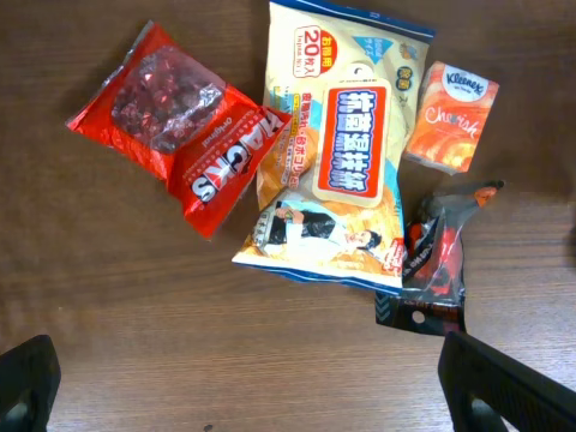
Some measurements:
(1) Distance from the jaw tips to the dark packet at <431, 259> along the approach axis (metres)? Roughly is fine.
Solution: Around 0.18 m to go.
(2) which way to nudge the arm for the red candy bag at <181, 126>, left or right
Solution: It's left for the red candy bag at <181, 126>.
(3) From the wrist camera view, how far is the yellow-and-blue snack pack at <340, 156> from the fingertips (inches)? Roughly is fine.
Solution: Looks like 9 in.
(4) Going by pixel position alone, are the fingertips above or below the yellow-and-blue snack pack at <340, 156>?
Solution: In the frame, the fingertips are below the yellow-and-blue snack pack at <340, 156>.
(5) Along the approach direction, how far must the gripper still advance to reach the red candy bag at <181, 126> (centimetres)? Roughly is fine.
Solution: Around 23 cm forward.
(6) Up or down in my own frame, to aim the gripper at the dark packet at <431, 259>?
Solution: It's down.
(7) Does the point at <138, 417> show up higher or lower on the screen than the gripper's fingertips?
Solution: The point at <138, 417> is lower in the shot.
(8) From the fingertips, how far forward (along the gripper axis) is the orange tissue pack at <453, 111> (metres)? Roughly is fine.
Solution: That'd be 0.23 m.
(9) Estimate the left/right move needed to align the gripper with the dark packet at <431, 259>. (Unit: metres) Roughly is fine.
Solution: My estimate is 0.14 m to the right.
